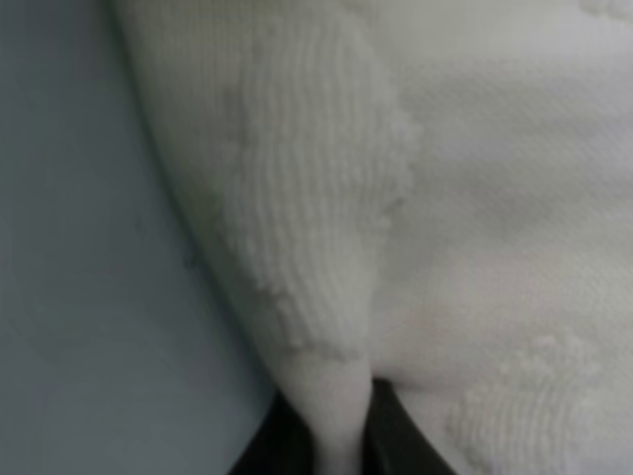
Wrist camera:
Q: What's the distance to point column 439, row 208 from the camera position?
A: 9.7 cm
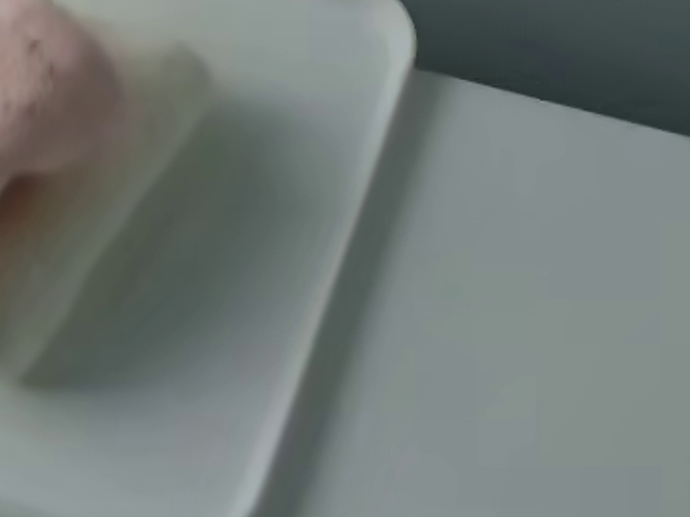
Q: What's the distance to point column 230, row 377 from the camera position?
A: 43.6 cm
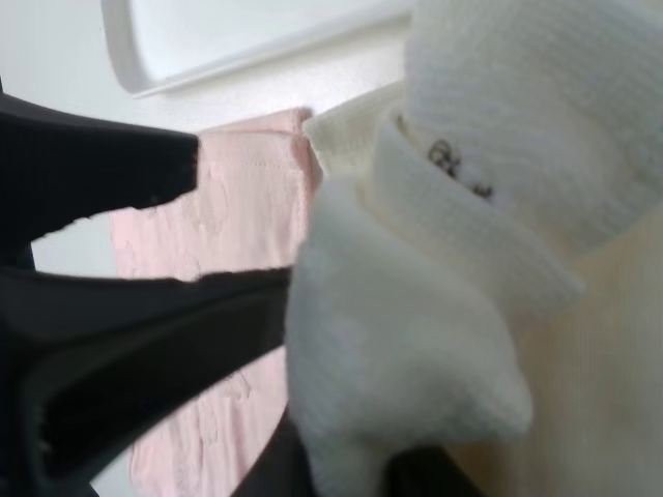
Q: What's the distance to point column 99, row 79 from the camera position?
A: 39.9 cm
